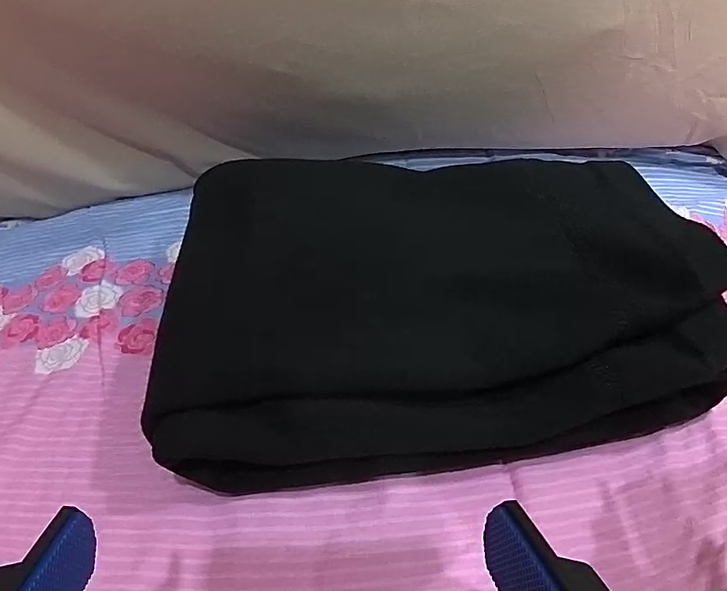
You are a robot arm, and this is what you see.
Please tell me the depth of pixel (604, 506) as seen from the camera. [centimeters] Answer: 19.3 centimeters
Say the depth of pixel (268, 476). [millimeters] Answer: 196 millimeters
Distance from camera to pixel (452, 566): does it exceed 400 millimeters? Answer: No
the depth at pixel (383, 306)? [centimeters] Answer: 22.2 centimeters
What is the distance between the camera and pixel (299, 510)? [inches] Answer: 7.7 inches
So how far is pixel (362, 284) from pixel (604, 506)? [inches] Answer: 5.6 inches
